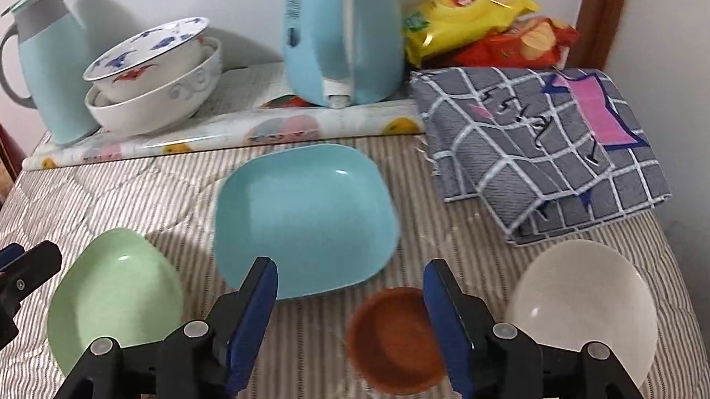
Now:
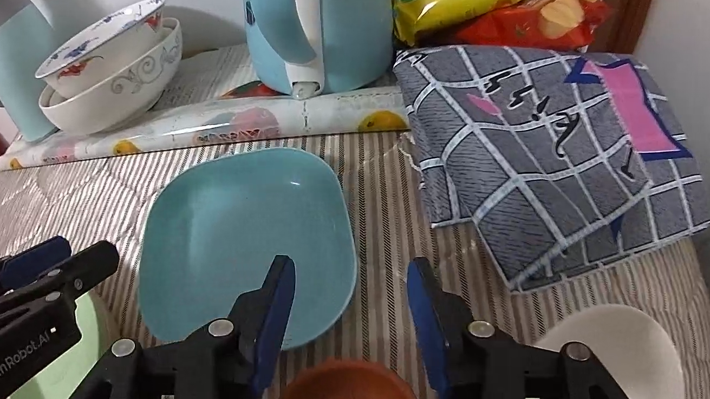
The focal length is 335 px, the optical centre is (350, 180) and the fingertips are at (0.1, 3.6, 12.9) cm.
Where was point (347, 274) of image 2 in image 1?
[390, 234]
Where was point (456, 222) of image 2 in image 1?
[463, 197]
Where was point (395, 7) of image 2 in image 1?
[406, 36]
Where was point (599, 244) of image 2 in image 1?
[574, 213]
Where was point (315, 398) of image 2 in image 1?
[373, 323]
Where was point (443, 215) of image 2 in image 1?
[454, 192]
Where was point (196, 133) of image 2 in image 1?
[247, 135]
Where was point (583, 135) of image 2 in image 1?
[555, 132]
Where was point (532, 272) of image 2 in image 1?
[522, 220]
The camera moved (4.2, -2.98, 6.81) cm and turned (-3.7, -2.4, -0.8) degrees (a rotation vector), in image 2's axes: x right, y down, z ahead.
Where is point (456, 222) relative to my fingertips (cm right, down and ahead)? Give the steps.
Match in image 1: (463, 197)
Lens distortion: small
Corrected for the turn = (463, 197) rotated by (3.7, 2.4, 0.8) degrees = (479, 177)
Disparity in y = 177 - 222 = -45 px
Pixels from centre = 177 - 180 = -3 px
Depth = (focal length * move down - pixels from centre * move ahead) / disparity = (335 * (-2.98) - (-3) * 6.81) / (-45) = (-998.3 - (-20.43)) / (-45) = -977.87 / (-45) = 21.7 cm
Right of the camera ~ 7.1 cm
Down from the camera ~ 2.8 cm
From the fingertips = (right, down, depth) - fingertips = (7.1, 2.8, 21.7) - (0.1, 3.6, 12.9) = (7.0, -0.8, 8.8) cm
Is that point where the fingertips would close? no
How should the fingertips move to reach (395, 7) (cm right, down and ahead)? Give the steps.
Match in image 1: (406, 36)
Lens distortion: significant, but it mostly cancels in the depth
Corrected for the turn = (406, 36) rotated by (3.7, 2.4, 0.8) degrees = (425, 9)
Disparity in x = 425 - 395 = 30 px
Pixels from centre = 425 - 350 = 75 px
Depth = (focal length * move right - pixels from centre * move ahead) / disparity = (335 * 4.2 - 75 * 6.81) / 30 = (1407 - 510.75) / 30 = 896.25 / 30 = 29.9 cm
Right of the camera ~ 4.5 cm
Down from the camera ~ -17.2 cm
From the fingertips = (right, down, depth) - fingertips = (4.5, -17.2, 29.9) - (0.1, 3.6, 12.9) = (4.4, -20.8, 17.0) cm
Is that point where the fingertips would close? no
